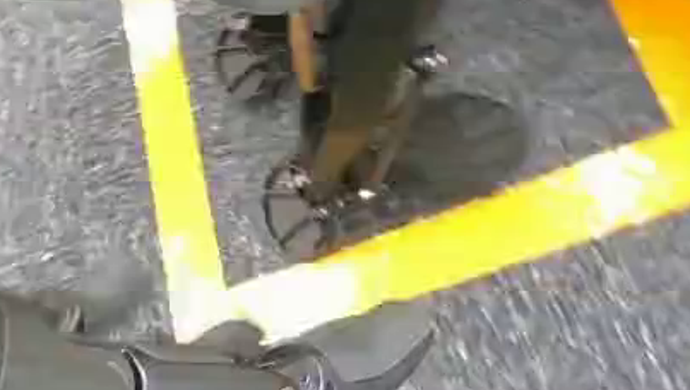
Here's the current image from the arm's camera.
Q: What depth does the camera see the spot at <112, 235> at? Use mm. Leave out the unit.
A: 738
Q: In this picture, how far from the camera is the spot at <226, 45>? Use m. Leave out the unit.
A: 0.749
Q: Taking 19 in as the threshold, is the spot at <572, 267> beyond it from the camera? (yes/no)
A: Yes
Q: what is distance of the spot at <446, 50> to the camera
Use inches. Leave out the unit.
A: 27.1
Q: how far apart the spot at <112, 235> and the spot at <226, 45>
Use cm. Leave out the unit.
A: 22.8
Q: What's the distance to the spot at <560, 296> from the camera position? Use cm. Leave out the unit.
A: 60.5
